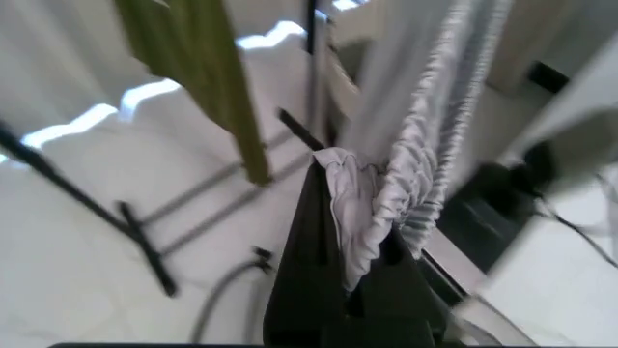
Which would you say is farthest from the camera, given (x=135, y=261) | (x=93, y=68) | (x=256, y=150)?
(x=93, y=68)

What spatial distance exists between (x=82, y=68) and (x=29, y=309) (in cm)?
84.6

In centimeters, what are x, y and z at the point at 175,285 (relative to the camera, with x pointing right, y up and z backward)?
(-41.0, -35.1, -97.8)

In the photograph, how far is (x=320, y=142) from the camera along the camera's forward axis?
1.267 metres

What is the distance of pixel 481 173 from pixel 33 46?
1406 mm

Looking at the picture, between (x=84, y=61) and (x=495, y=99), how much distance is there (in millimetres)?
1744

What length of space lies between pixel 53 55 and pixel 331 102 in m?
0.998

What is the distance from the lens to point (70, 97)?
4.026 ft

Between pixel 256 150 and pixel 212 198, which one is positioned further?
pixel 212 198

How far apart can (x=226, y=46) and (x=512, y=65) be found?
1423 mm

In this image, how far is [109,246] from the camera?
1.044 meters

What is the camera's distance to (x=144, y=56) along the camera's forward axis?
577mm

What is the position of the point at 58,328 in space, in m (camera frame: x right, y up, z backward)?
(-0.727, -0.455, -0.911)

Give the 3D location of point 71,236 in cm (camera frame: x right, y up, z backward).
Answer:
(-80.1, -21.5, -106.3)

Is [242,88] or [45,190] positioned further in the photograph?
[45,190]

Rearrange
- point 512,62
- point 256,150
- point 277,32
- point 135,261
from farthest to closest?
point 277,32, point 512,62, point 135,261, point 256,150

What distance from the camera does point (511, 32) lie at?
1.332m

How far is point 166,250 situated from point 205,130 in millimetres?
518

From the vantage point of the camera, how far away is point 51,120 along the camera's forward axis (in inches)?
49.02

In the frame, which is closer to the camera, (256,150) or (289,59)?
(256,150)

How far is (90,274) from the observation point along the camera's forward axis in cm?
99.5

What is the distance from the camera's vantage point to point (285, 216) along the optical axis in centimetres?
111.9

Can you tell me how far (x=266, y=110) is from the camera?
54.66 inches
